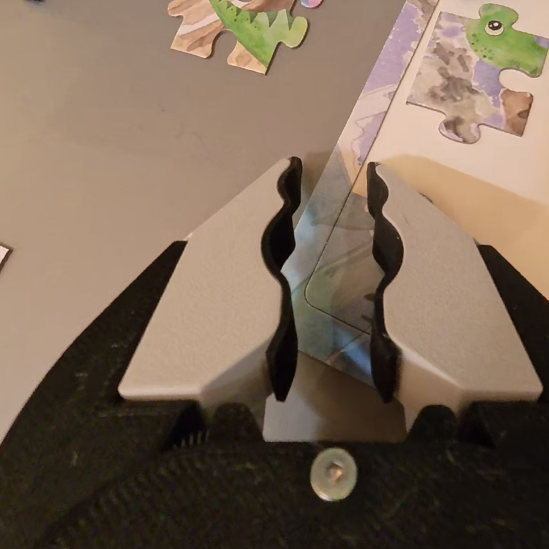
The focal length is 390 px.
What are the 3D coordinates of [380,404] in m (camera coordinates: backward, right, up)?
(-0.141, 0.038, -0.044)

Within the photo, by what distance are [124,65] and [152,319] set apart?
141mm

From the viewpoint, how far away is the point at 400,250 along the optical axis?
92 millimetres

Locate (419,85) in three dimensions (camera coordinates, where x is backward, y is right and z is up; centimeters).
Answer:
(-14.3, 5.9, 7.7)

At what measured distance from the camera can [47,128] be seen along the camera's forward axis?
0.178 metres

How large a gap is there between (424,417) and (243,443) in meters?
0.027

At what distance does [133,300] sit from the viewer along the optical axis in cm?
8.7

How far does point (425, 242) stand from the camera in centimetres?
9.0

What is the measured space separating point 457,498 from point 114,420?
50 millimetres

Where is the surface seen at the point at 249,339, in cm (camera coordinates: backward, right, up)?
(-7.7, -0.4, -1.1)

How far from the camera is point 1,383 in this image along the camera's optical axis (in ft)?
0.568

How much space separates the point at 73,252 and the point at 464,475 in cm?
16.0

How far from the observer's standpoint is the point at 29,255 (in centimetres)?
17.5

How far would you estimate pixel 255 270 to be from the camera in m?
0.090

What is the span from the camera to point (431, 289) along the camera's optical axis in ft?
0.261

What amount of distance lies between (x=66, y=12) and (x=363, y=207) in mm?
164

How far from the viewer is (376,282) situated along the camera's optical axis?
0.471 ft
